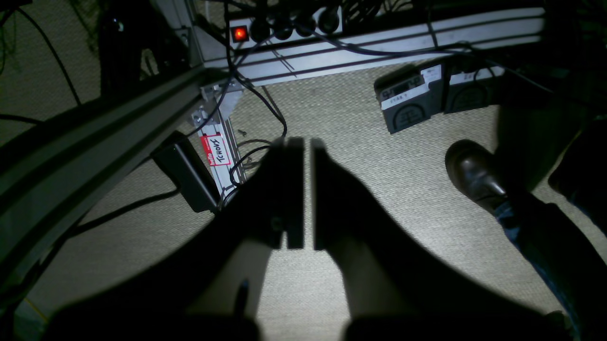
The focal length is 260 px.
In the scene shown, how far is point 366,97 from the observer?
0.594 metres

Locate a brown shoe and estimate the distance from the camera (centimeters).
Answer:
[473,172], 63.5 centimeters

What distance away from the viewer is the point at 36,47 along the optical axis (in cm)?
62.7

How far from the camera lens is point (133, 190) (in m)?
0.776

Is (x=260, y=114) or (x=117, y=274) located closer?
(x=260, y=114)

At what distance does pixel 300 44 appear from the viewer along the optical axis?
0.456 metres

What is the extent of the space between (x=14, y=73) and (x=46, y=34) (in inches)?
6.02

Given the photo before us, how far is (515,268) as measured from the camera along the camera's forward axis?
92.9 centimetres

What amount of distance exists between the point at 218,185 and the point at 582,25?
761mm

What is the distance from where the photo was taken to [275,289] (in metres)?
0.947

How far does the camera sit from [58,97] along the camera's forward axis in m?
0.690

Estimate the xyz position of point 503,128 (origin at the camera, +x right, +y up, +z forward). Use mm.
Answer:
(499, 107, 647)

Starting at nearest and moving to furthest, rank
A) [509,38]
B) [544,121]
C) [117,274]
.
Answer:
[509,38]
[544,121]
[117,274]

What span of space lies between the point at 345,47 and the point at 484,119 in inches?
16.41

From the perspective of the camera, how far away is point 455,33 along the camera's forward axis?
0.446m

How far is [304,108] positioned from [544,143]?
615 mm

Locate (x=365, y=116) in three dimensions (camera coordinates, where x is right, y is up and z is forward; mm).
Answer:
(144, 129, 618)

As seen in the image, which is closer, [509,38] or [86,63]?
[509,38]
